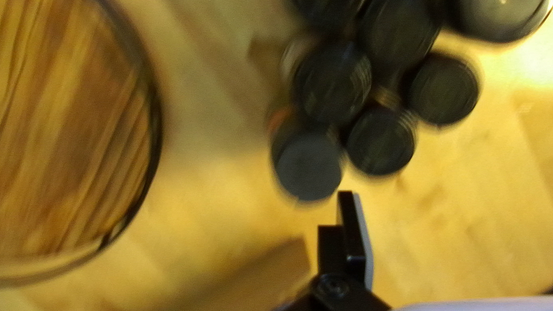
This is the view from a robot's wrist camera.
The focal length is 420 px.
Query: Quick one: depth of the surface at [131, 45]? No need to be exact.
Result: 0.30 m
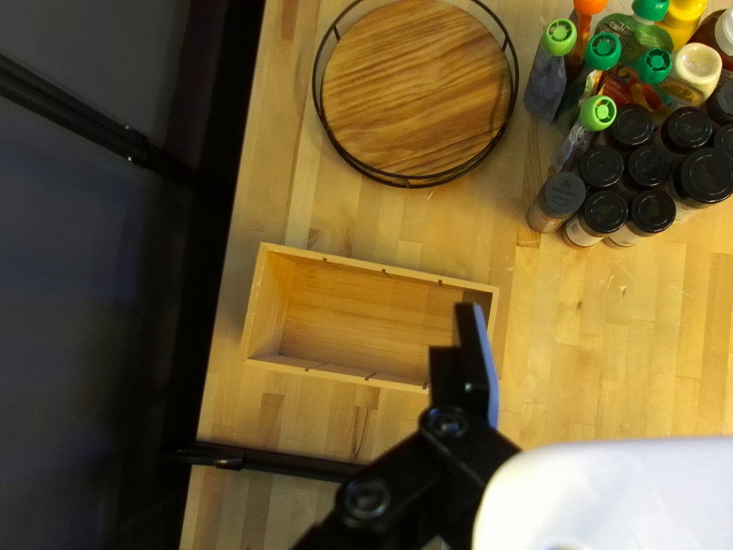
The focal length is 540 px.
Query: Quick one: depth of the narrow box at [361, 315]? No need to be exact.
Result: 0.64 m
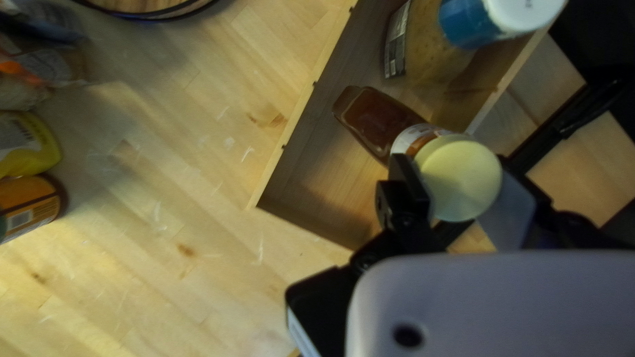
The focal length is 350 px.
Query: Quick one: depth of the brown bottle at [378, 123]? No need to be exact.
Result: 0.21 m
